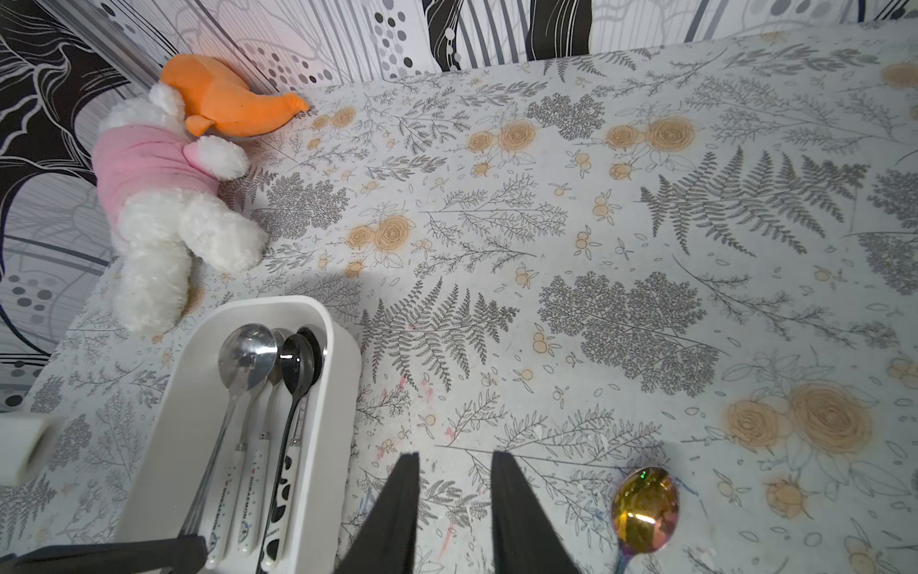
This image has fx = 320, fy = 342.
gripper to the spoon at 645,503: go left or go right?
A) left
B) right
B
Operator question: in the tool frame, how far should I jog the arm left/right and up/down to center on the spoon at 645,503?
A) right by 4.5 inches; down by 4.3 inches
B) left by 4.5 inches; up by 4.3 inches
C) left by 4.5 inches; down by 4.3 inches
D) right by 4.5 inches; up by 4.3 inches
A
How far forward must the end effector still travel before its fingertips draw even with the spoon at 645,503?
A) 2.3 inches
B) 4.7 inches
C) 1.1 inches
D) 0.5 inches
A
